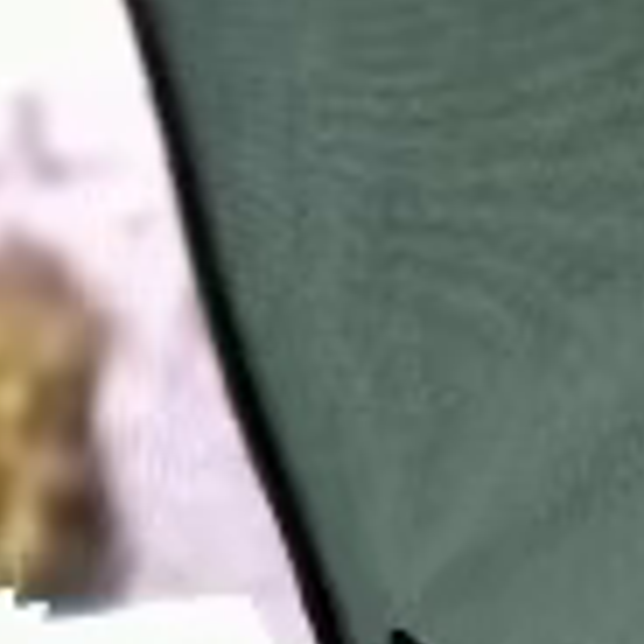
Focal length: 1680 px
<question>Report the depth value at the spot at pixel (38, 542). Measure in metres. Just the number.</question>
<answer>0.199</answer>
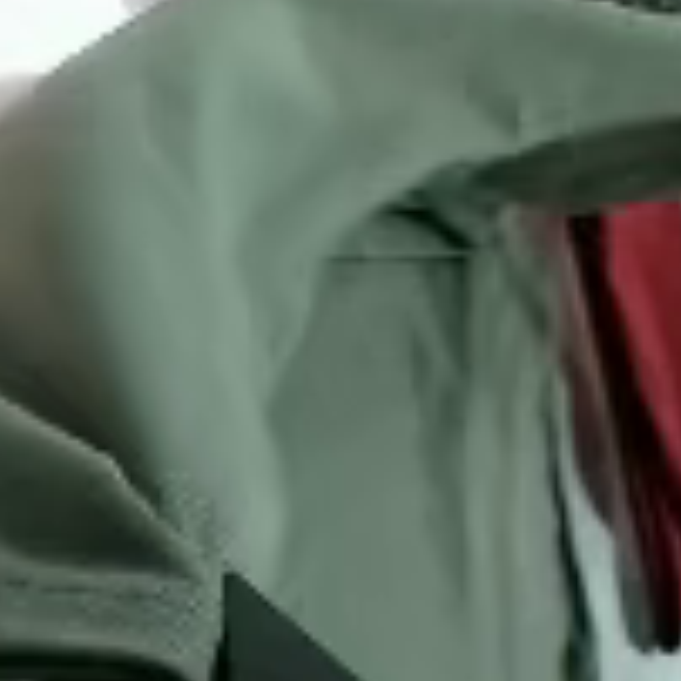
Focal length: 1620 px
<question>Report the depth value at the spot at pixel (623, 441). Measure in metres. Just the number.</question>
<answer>0.903</answer>
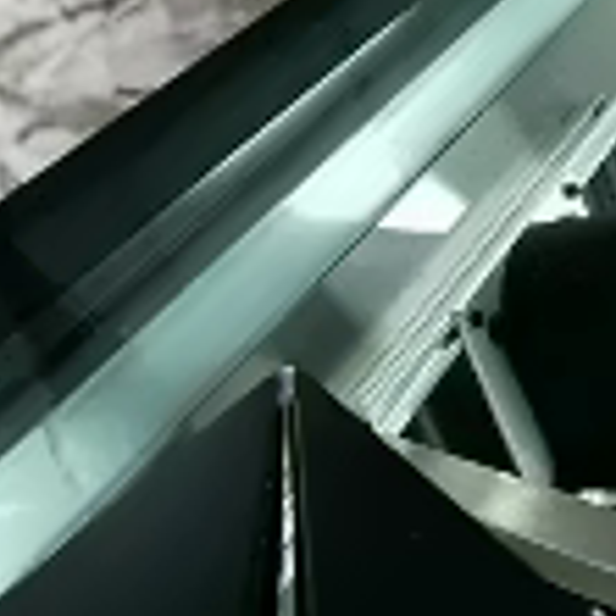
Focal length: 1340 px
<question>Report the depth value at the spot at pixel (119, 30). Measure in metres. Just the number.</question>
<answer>0.526</answer>
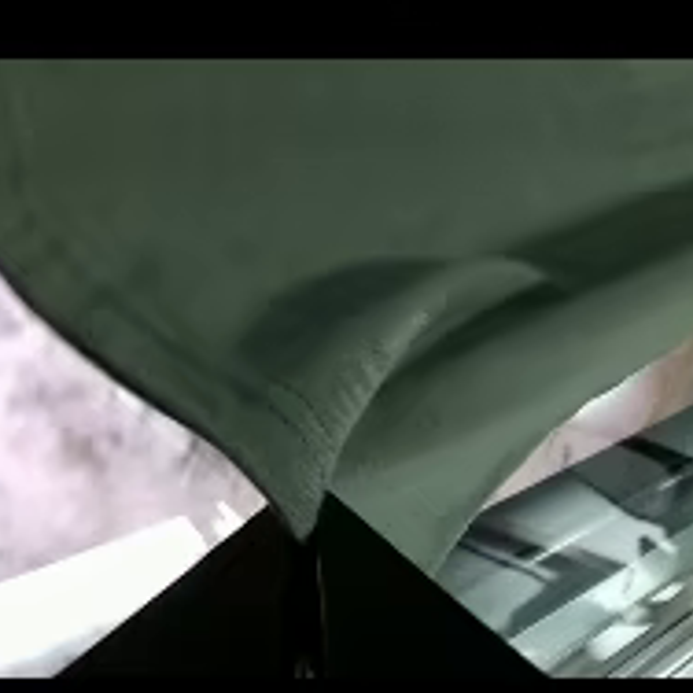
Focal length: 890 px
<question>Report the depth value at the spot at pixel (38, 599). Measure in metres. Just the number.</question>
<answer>0.279</answer>
